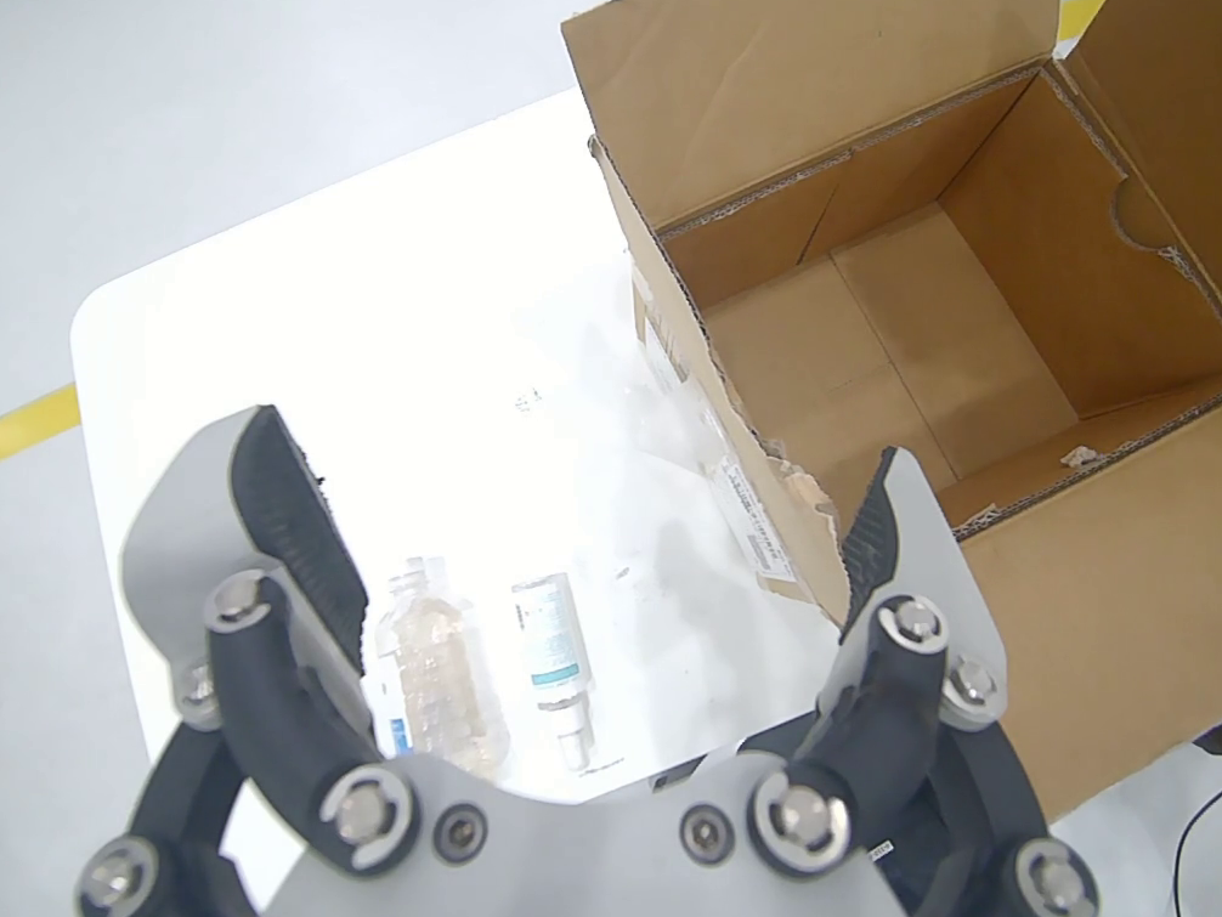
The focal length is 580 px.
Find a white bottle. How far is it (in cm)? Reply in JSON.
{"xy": [544, 604], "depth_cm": 43.8}
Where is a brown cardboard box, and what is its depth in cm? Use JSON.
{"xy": [889, 225], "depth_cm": 49.9}
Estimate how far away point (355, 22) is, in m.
1.243
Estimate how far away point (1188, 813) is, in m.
0.637
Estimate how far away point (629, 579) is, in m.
0.473
